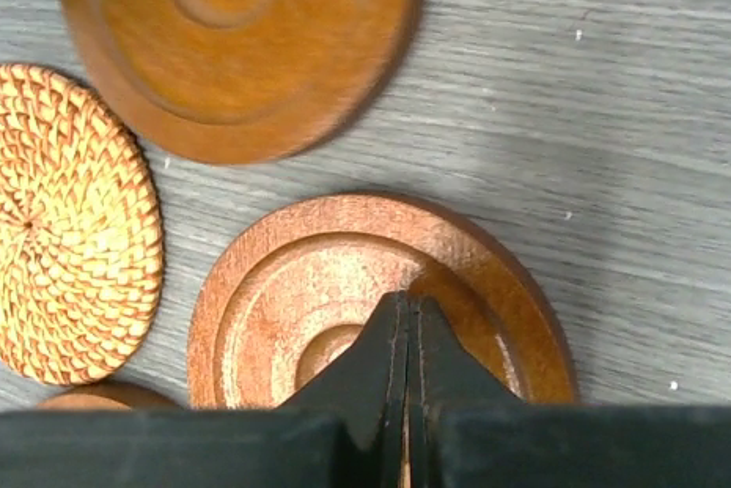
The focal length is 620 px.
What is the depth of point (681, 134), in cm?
13.2
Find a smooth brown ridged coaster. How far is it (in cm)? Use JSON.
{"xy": [288, 296], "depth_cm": 16.4}
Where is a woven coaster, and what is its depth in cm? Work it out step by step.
Pixel: (40, 199)
Edges: (42, 68), (42, 380)
Apparent size = 380 - 68 = 312 px
Real size ≈ 10.5 cm
Depth = focal length · real size / apparent size = 620 · 10.5 / 312 = 20.9 cm
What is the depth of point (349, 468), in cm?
4.5
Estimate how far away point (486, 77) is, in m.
0.145
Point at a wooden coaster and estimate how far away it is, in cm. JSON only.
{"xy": [235, 30], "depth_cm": 15.8}
